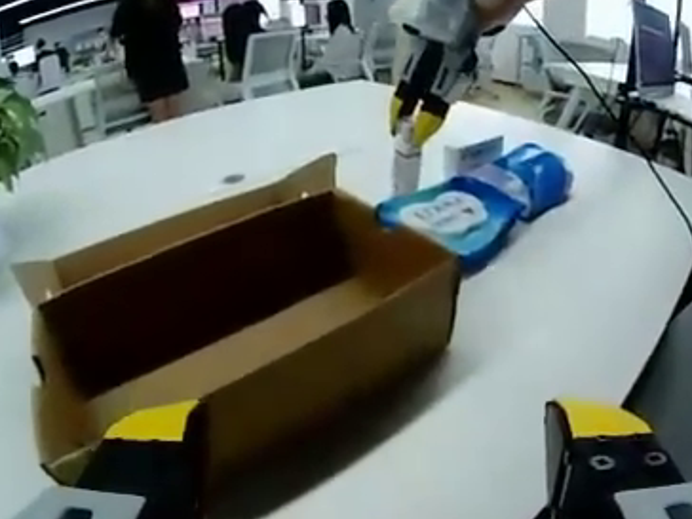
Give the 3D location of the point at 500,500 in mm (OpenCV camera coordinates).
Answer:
(92, 152, 203)

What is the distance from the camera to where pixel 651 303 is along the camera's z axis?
0.33m

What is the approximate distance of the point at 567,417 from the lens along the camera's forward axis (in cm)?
9.6

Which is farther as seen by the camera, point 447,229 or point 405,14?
point 447,229

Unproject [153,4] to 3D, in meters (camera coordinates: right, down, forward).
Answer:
(-1.346, -1.660, 2.072)

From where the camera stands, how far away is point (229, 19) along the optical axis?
2435 millimetres

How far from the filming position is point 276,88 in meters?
2.67

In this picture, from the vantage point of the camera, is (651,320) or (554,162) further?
(554,162)

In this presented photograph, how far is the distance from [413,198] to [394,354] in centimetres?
23.9

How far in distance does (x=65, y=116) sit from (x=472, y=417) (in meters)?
3.27

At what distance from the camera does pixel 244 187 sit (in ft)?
1.98

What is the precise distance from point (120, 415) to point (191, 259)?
14.2 cm

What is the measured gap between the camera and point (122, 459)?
77 mm

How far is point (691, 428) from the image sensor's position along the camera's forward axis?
17.6 centimetres

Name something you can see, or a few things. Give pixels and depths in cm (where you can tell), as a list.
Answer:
- cardboard shoe box [242, 318]: 35.4 cm
- small clear bottle [405, 168]
- white table [518, 327]: 32.7 cm
- blue wipes pack [472, 211]: 43.5 cm

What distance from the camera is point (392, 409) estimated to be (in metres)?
0.27

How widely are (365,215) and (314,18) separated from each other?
408.0cm

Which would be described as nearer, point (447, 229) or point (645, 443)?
point (645, 443)
